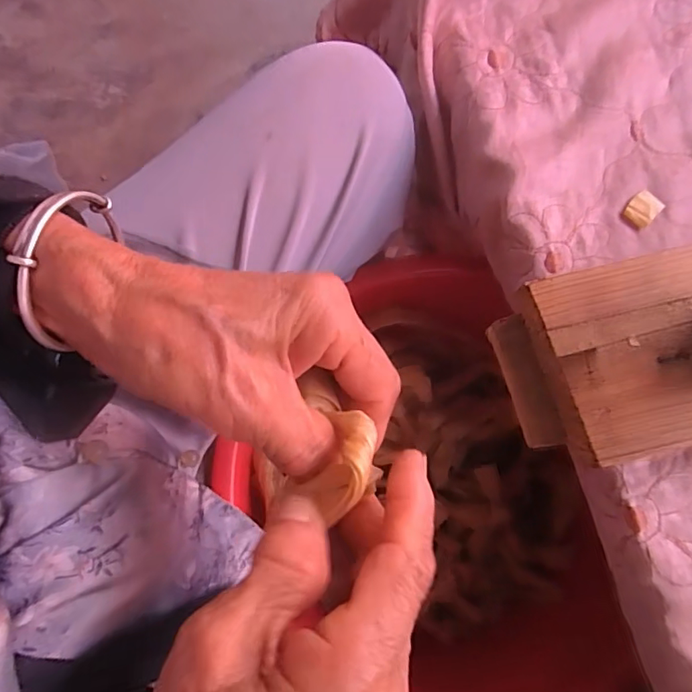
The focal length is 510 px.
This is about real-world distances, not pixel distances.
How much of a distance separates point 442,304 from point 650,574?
0.24 metres

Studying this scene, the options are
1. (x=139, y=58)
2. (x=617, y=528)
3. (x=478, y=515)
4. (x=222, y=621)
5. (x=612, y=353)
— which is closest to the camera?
(x=222, y=621)

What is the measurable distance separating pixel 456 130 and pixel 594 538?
0.34 m

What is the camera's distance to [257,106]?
0.29 metres

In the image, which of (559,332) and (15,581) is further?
(559,332)

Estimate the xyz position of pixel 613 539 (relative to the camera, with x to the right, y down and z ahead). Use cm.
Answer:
(14.0, 10.1, 26.8)

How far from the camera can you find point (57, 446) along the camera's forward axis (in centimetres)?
21.4

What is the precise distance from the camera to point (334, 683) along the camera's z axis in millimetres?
130

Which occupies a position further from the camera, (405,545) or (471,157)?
(471,157)

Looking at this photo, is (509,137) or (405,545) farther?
(509,137)

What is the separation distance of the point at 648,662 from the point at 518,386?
0.15 metres

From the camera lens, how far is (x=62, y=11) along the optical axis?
0.76 m

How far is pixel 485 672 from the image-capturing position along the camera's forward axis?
380 millimetres

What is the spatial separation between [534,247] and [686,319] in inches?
3.25

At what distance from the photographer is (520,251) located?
0.947ft

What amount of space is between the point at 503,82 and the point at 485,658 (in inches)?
16.02

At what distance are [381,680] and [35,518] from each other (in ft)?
0.47

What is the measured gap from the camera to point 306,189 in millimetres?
288

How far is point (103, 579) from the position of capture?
0.20m

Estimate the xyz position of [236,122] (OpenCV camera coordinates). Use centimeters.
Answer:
(-6.2, -12.6, 28.9)

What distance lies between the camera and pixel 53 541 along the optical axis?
19.7 cm

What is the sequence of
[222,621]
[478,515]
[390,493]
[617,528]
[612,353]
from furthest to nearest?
[478,515]
[617,528]
[612,353]
[390,493]
[222,621]

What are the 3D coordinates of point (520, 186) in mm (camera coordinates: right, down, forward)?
(96, -88, 284)
